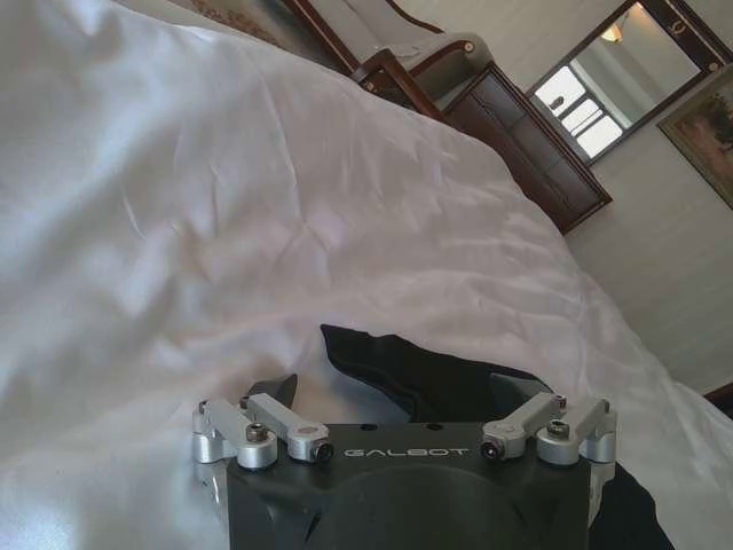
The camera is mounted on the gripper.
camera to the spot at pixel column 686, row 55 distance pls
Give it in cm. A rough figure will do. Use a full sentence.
The distance from the camera to the spot at pixel column 686, row 55 is 280cm.

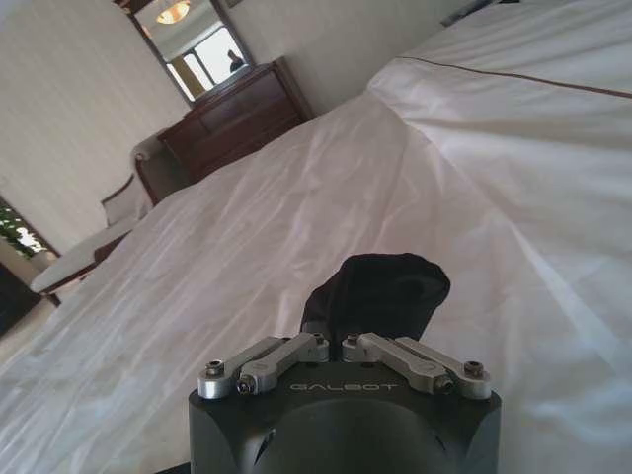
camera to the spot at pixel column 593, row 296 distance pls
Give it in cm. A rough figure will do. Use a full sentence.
The distance from the camera to the spot at pixel column 593, row 296 is 28cm.

